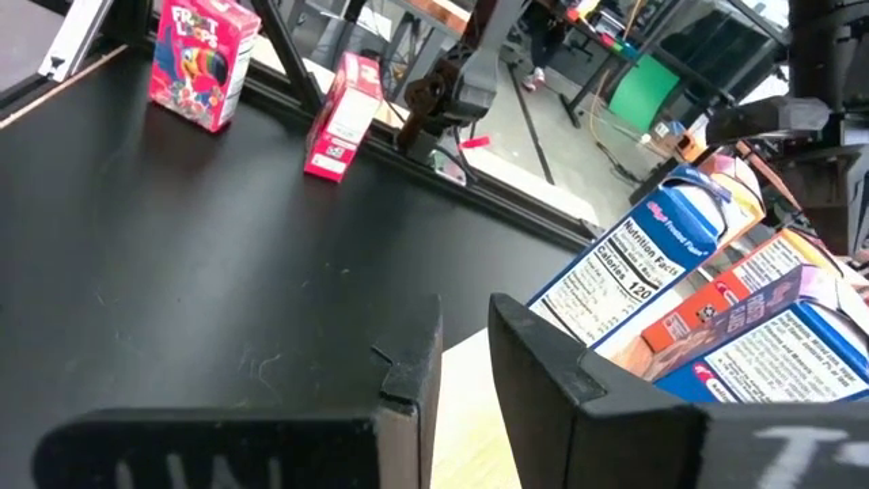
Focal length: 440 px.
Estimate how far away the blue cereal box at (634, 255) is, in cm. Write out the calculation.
True size: about 3.6 cm
Opposite edges: (611, 229), (665, 290)
Apparent size = sqrt((665 - 611)^2 + (290 - 229)^2) = 81 px
Distance from the camera = focal length * true size / apparent size = 440 * 3.6 / 81 = 19.6 cm
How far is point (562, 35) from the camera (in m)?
3.994
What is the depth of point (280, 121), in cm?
54.1
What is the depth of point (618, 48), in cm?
391.3
